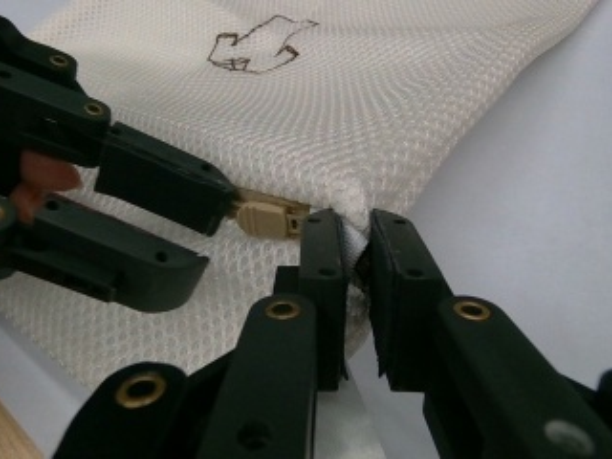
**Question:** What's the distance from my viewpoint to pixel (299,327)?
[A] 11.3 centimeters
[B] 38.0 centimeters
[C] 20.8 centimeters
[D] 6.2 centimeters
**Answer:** D

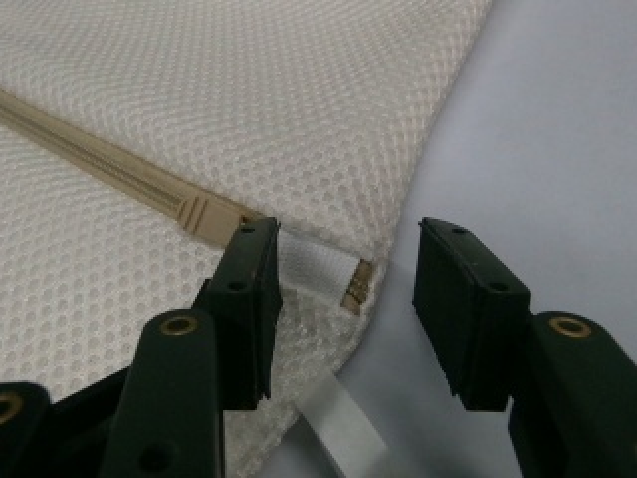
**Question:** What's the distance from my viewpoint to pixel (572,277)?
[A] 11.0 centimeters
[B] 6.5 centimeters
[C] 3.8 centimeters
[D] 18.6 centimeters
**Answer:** A

